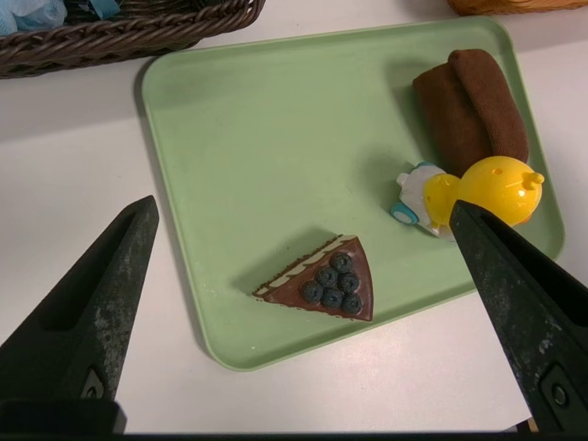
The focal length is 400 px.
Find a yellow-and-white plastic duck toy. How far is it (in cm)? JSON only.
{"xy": [500, 184], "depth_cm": 27.2}
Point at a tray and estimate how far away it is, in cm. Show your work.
Pixel: (288, 126)
Edges: (319, 35), (393, 320)
Apparent size = sqrt((393 - 319)^2 + (320 - 35)^2) = 294 px
Real size: about 27.3 cm
Distance from the camera = focal length * real size / apparent size = 400 * 27.3 / 294 = 37.1 cm
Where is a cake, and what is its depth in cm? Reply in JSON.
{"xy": [323, 283], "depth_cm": 29.8}
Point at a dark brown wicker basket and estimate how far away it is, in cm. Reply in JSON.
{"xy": [157, 26], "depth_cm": 24.4}
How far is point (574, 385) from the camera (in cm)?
7.3
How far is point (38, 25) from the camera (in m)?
0.247
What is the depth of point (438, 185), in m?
0.333
